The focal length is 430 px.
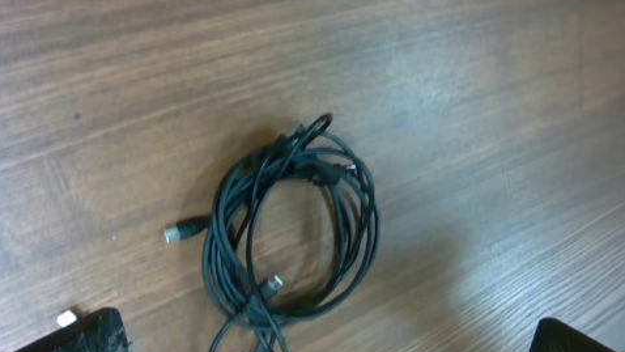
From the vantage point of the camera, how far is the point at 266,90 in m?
0.274

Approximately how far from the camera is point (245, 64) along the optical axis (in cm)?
26.6

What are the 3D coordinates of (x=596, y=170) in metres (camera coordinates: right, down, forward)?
(0.304, -0.006, 0.435)

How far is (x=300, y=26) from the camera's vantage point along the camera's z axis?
27.8cm

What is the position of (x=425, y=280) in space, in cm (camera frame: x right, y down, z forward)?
(9.6, 8.8, 35.2)

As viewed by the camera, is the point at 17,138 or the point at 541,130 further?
the point at 541,130

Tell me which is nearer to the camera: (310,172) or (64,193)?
(64,193)

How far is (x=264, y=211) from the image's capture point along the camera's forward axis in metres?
0.284

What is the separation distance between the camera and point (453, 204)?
35.4 cm

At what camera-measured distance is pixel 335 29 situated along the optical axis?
0.948 feet

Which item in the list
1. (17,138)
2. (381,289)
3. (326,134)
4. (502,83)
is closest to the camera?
(17,138)

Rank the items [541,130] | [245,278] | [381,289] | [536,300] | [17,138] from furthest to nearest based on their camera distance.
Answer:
[536,300]
[541,130]
[381,289]
[245,278]
[17,138]

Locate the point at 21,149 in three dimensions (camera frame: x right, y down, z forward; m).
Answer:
(-0.149, -0.013, 0.224)

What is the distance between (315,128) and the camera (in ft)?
0.848

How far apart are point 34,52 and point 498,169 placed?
347mm

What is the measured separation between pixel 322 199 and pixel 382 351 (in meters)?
0.142

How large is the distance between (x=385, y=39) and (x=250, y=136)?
4.81 inches

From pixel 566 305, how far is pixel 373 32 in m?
0.367

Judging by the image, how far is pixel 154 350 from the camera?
26.5 centimetres

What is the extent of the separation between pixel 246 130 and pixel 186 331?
13.4 cm

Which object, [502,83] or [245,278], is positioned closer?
[245,278]

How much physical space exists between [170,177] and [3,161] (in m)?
0.081

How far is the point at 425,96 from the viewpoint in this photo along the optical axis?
32.8cm
